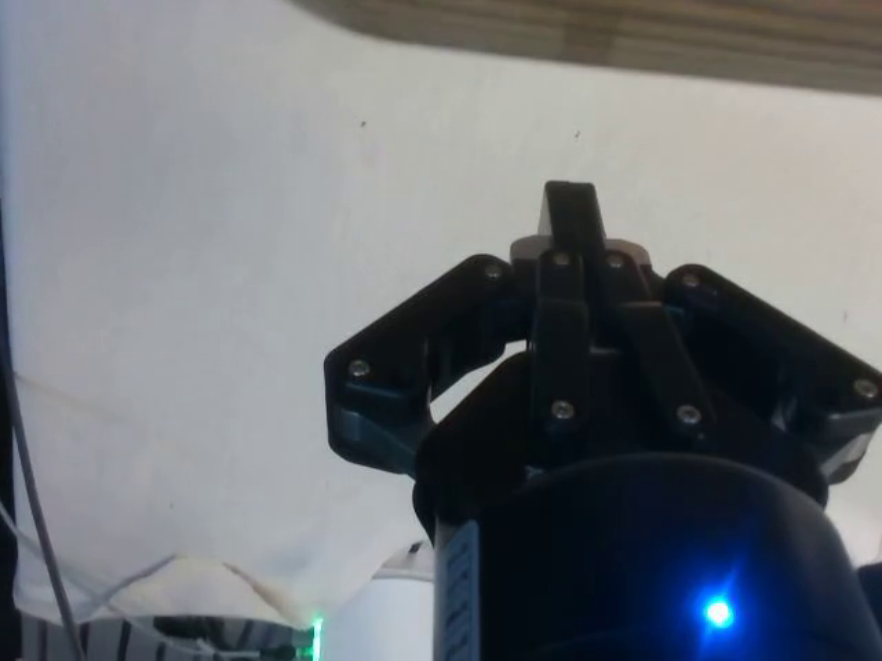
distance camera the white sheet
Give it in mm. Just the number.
476
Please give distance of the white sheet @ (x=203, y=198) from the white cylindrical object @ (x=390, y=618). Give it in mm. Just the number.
490
